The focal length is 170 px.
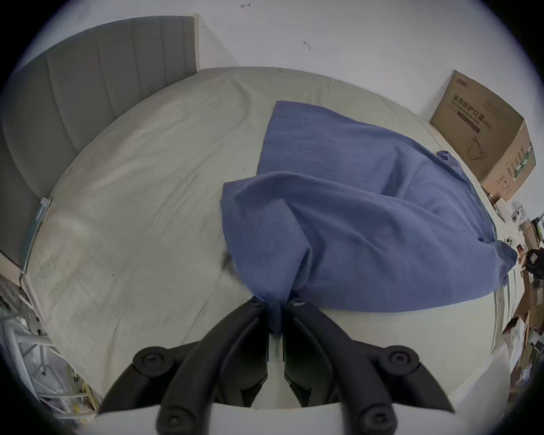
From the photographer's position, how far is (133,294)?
0.10 m

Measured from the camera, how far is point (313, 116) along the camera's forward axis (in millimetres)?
278

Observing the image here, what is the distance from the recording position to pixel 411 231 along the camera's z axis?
5.36 inches

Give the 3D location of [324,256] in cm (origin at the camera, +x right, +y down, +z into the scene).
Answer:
(4.4, 3.2, 13.4)

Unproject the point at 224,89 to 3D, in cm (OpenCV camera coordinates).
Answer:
(-13.0, -35.1, 36.6)

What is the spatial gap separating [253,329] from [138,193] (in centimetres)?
18.9

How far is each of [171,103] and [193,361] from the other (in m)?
0.49

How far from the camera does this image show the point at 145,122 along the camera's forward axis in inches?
10.26

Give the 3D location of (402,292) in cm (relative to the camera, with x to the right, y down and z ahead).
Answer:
(12.3, 7.0, 11.8)

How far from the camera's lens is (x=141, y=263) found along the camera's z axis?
115 mm

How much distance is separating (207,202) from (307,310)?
128mm

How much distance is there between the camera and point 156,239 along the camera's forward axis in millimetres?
130

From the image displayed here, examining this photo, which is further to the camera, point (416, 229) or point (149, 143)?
point (149, 143)

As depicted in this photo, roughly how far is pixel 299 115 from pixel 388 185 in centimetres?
20.0

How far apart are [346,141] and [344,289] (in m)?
0.23

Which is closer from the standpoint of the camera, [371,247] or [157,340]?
[157,340]

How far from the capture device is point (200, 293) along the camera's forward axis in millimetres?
111

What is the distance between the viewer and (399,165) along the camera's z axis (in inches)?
8.22

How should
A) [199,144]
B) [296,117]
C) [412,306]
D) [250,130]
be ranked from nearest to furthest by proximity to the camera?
[412,306], [199,144], [250,130], [296,117]

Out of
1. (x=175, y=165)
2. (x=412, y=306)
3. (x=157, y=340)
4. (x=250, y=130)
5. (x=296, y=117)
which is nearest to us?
(x=157, y=340)

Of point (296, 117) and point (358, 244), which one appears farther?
point (296, 117)

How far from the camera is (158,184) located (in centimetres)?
16.5

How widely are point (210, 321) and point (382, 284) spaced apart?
0.14 metres
